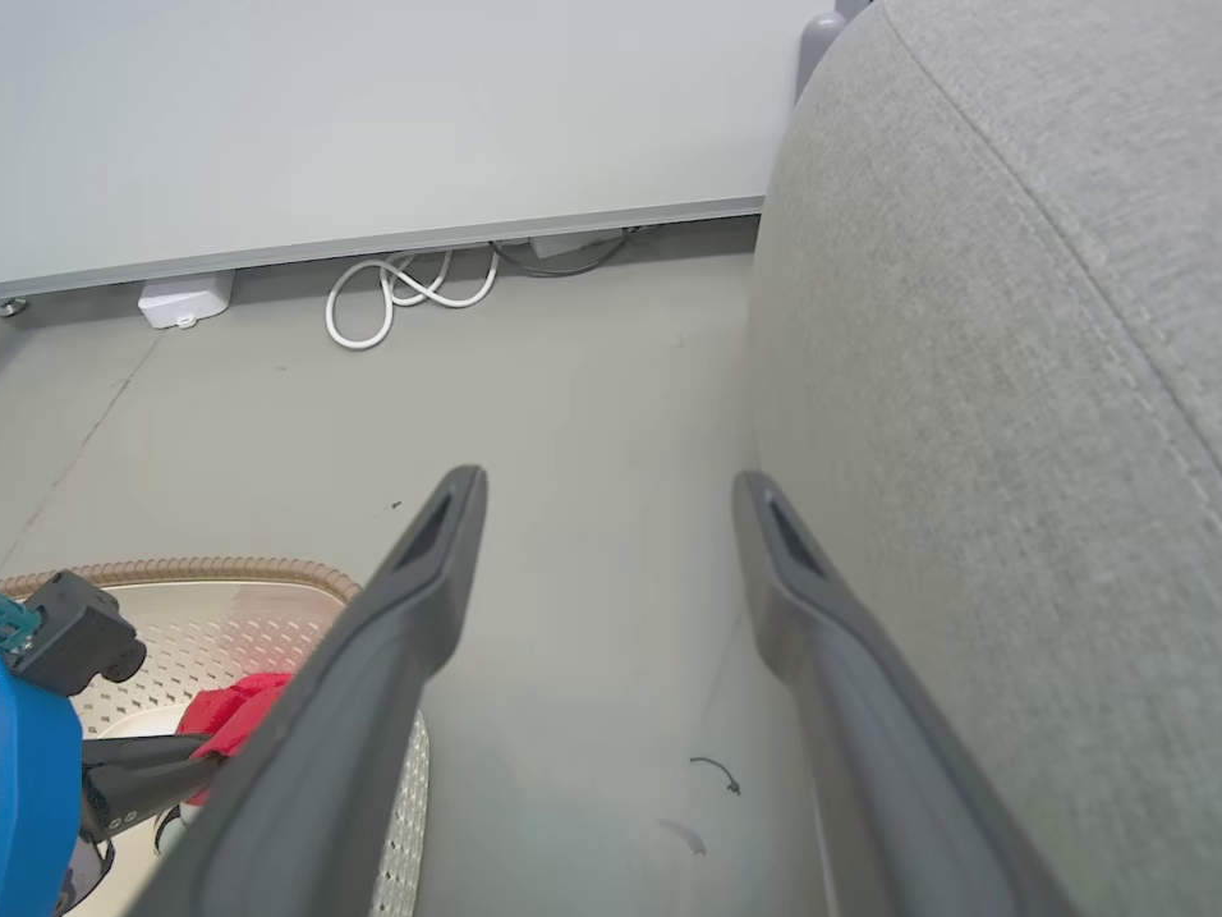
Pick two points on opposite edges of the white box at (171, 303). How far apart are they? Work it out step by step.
Real span ~ 9.9 cm
Edges: (139, 307), (230, 297)
Apparent span = sqrt((230 - 139)**2 + (307 - 297)**2) = 92 px
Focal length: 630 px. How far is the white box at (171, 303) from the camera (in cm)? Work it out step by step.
Distance = focal length * real span / apparent span = 630 * 9.9 / 92 = 67.8 cm
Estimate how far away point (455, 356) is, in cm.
64.3
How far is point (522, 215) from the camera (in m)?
0.647
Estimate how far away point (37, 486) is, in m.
0.581
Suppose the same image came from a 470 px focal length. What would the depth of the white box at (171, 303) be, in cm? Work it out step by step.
Distance = focal length * real span / apparent span = 470 * 9.9 / 92 = 50.6 cm
